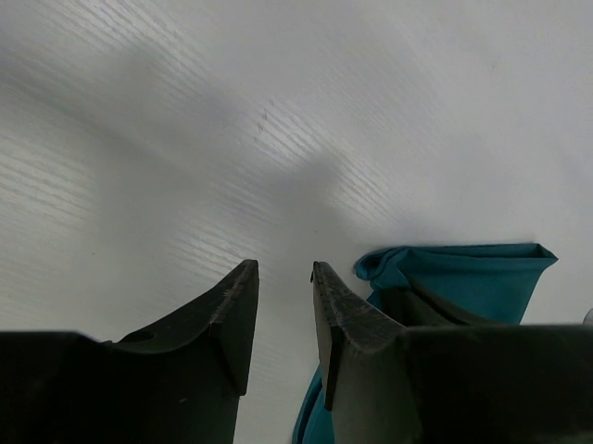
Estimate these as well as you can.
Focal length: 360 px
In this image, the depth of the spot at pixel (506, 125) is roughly 29 centimeters.
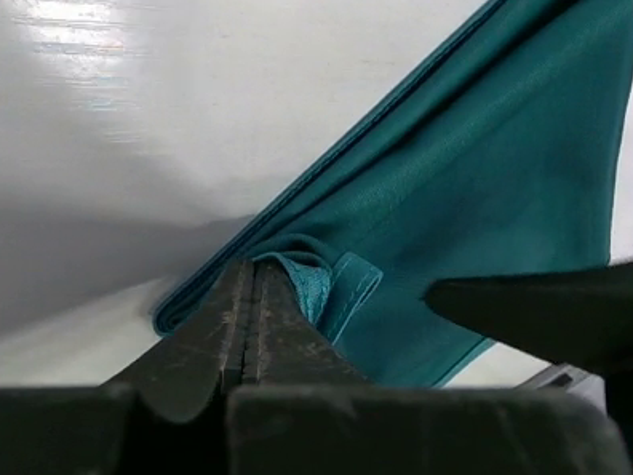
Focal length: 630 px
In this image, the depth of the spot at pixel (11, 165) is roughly 10 centimeters.
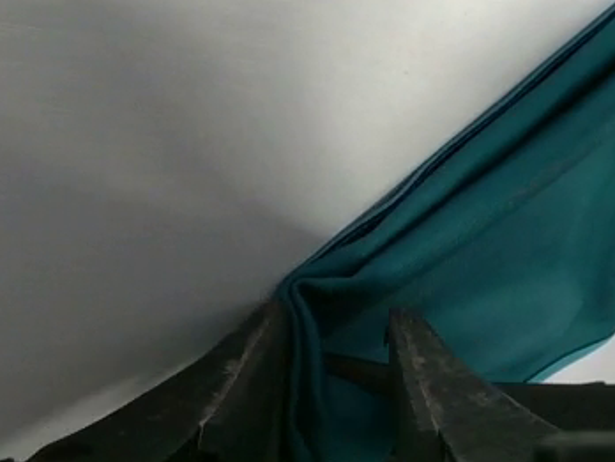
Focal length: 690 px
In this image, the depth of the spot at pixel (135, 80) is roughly 10 centimeters.
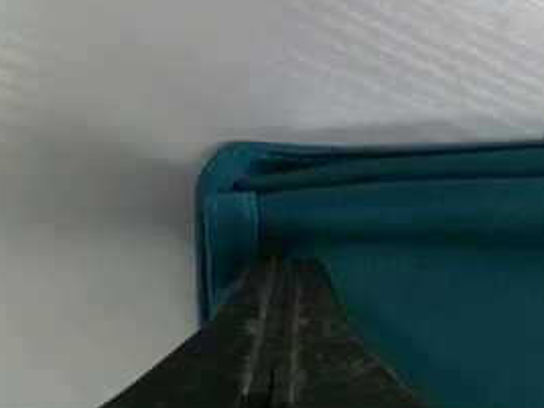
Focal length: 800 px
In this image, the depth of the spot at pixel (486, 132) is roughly 16 centimeters.
